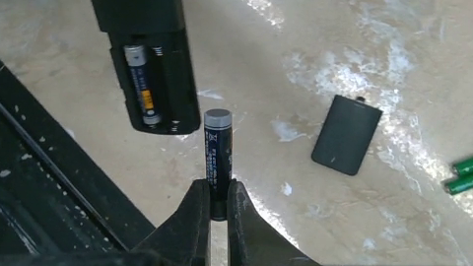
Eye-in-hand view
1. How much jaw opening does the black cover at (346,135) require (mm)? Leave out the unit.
38
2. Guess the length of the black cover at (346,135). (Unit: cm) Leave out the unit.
6.0
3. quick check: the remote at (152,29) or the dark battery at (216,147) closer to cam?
dark battery
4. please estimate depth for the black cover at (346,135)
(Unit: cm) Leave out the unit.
30.0
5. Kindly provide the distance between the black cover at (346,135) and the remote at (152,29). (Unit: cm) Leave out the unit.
19.2
